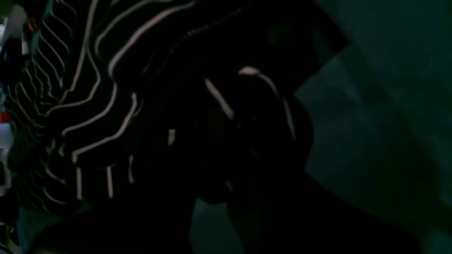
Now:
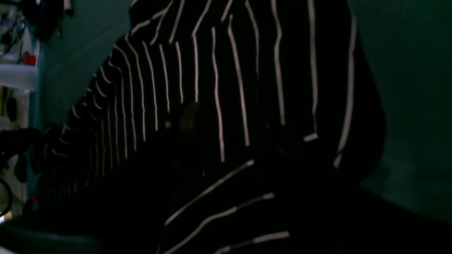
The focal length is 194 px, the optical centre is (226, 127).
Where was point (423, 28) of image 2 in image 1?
out of view
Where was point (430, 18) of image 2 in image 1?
out of view
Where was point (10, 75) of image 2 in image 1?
out of view
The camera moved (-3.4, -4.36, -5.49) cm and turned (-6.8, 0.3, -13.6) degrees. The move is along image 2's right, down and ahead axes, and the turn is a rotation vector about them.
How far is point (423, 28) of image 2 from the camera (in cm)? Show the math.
Match in image 1: out of view, so can't triangulate
Estimated depth ≈ 12.2 cm
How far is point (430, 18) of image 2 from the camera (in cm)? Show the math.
Match in image 1: out of view, so can't triangulate
Estimated depth ≈ 12.0 cm
